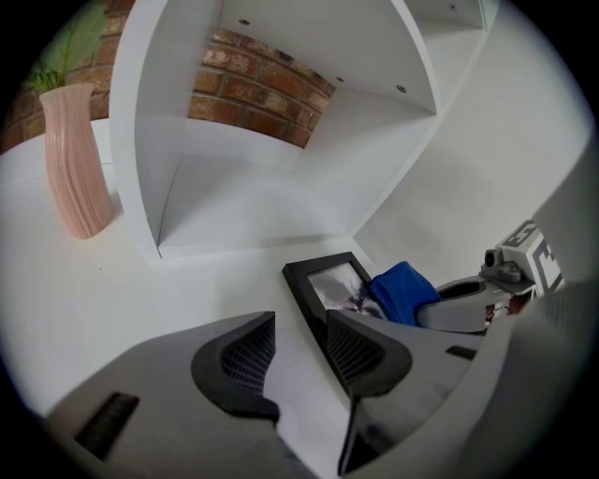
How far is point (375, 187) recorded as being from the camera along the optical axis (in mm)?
194

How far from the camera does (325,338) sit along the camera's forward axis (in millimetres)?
100

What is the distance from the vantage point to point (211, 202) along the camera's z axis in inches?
5.64

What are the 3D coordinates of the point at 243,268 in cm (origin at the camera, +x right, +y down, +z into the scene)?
(-4.9, 2.6, 11.8)

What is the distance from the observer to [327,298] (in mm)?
128

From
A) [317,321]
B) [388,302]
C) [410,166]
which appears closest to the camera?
[317,321]

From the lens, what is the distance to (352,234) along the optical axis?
248 millimetres

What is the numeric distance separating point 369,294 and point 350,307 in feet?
0.135

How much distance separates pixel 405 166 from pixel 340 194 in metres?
0.118

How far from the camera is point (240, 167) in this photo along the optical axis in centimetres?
23.6

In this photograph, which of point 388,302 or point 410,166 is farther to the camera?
point 410,166

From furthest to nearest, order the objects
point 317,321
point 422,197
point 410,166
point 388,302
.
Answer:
point 422,197 > point 410,166 > point 388,302 > point 317,321

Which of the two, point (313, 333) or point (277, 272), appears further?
point (277, 272)

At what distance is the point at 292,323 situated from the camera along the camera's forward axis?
0.107m

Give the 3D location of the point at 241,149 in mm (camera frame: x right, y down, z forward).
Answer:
(-117, -185, 248)

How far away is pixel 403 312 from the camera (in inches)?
4.69

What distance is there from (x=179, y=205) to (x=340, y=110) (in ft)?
1.051

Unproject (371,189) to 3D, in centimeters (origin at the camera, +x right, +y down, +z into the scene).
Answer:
(11.3, -7.9, 20.1)

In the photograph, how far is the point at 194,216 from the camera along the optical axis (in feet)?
0.391

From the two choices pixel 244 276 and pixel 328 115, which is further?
pixel 328 115

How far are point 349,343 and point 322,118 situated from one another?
381 millimetres

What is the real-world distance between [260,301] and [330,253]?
120 millimetres

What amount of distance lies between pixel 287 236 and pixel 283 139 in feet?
1.091
